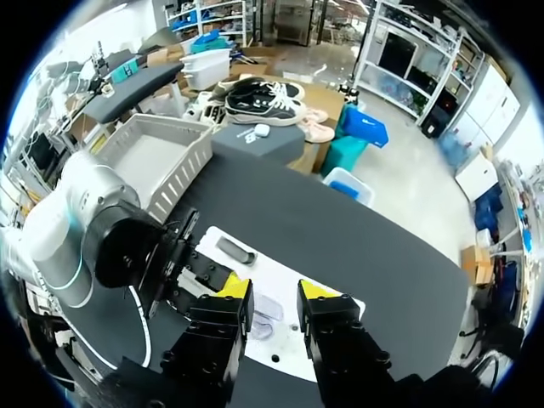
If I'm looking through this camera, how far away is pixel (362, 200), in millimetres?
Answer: 1025 millimetres
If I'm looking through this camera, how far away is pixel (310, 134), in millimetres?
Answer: 707 millimetres
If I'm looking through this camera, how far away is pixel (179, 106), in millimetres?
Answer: 1082 millimetres
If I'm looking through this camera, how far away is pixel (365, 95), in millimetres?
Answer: 2061 millimetres
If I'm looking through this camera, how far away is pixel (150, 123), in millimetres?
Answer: 363 millimetres
